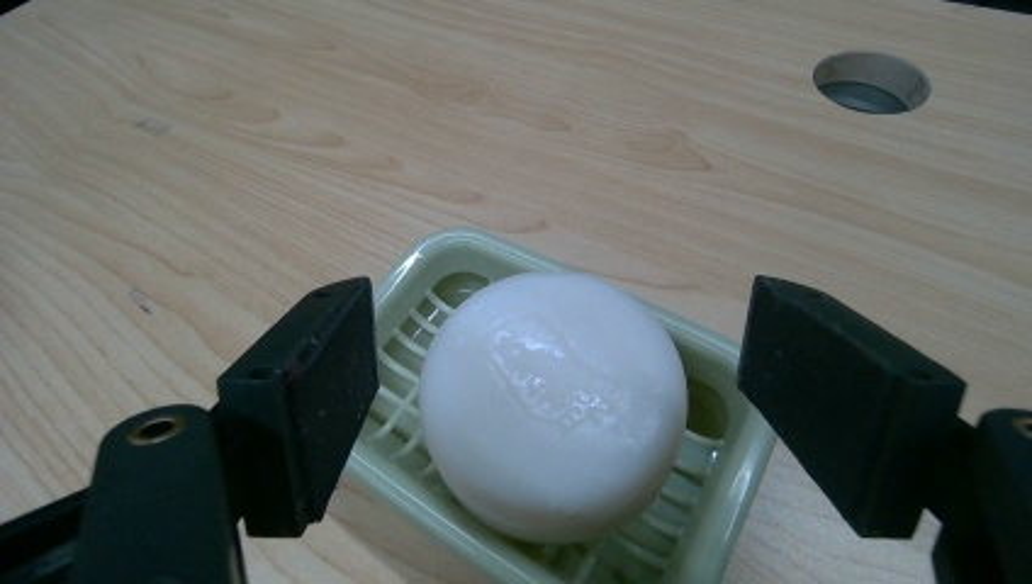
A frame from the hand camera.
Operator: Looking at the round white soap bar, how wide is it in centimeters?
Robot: Roughly 6.3 cm.
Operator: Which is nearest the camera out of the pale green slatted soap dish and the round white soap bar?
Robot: The round white soap bar.
